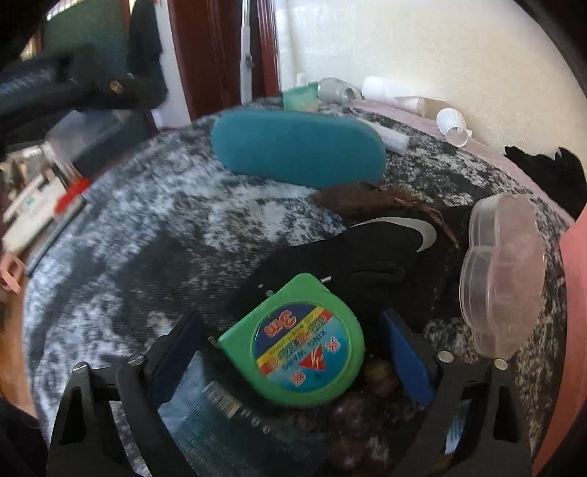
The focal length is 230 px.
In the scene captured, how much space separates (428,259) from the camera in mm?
98

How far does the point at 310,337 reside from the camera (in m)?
0.084

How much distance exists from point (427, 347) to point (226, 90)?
185.6cm

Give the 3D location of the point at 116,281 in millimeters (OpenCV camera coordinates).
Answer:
(-131, 25, 133)

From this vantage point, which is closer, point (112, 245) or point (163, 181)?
point (112, 245)

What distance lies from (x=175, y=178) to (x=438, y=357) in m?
0.268

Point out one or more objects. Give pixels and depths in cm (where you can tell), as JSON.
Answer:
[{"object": "green tape measure", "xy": [297, 341], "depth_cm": 8.3}, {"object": "pink box wall", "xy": [572, 312]}, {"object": "blue packet", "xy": [220, 415], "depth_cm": 8.0}, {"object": "teal case", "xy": [297, 150], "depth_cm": 15.8}, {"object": "black glove", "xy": [367, 257]}]

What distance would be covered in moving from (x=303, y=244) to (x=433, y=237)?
7.6cm

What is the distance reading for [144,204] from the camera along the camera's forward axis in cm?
19.3

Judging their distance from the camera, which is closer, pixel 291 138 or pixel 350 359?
pixel 350 359

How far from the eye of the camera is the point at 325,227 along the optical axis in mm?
154

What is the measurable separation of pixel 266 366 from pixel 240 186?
15.8 cm

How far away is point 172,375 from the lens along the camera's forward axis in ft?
0.231

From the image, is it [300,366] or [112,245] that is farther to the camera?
[112,245]

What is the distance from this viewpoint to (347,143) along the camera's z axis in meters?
0.142

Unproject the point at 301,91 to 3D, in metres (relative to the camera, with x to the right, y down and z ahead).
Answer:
(0.015, -0.183, 0.214)

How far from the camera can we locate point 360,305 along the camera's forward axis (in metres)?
0.103

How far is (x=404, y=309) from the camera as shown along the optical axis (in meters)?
0.097
